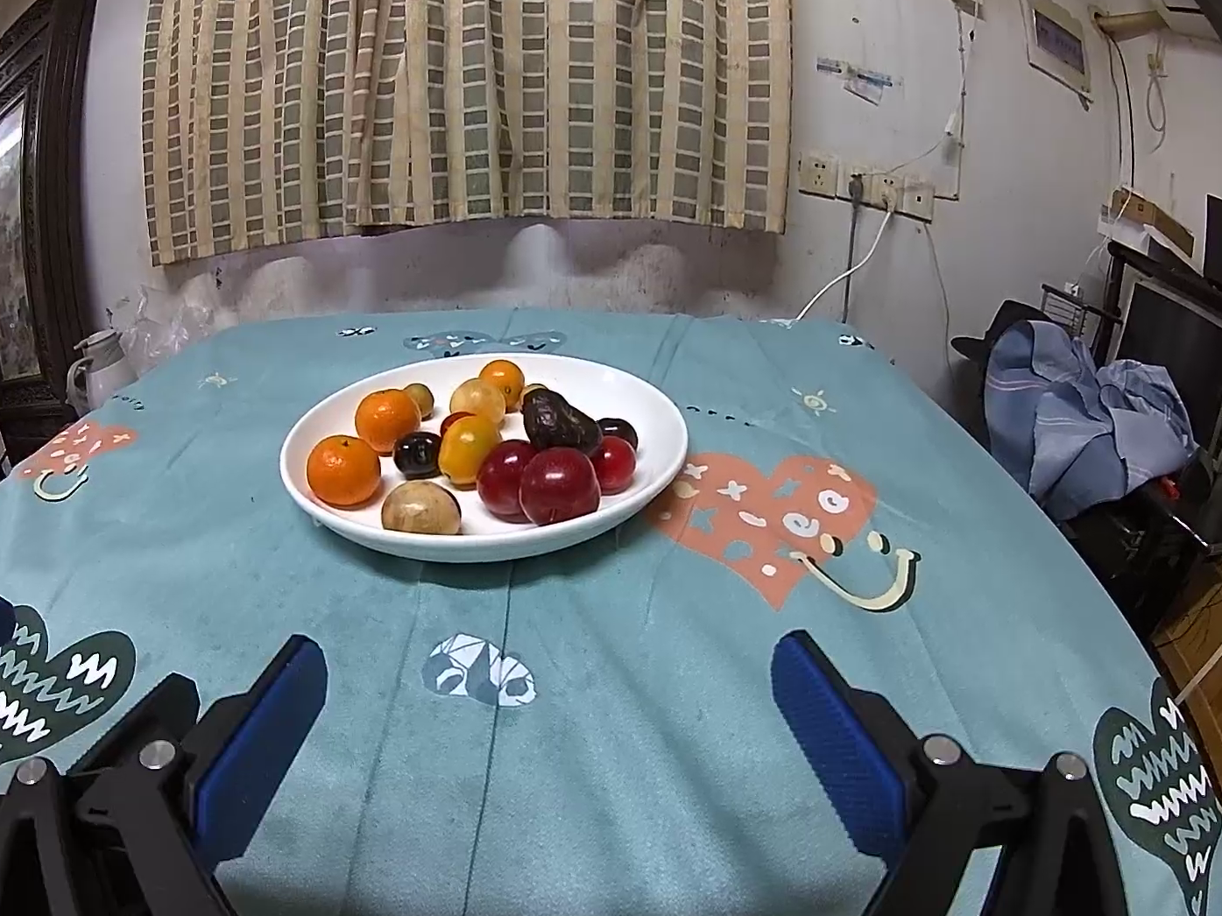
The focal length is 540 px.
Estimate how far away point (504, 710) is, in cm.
19.4
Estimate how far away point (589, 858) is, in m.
0.14
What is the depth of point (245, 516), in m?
0.30
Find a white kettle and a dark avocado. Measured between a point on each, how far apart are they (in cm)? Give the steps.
White kettle: pixel (96, 361), depth ~ 74.9 cm
Dark avocado: pixel (561, 424), depth ~ 27.4 cm
Gap across the image ~ 91.8 cm
Depth gap = 74.9 - 27.4 = 47.5 cm
Distance = sqrt(gap across the image**2 + depth gap**2) = sqrt(91.8**2 + 47.5**2) = 103.4 cm
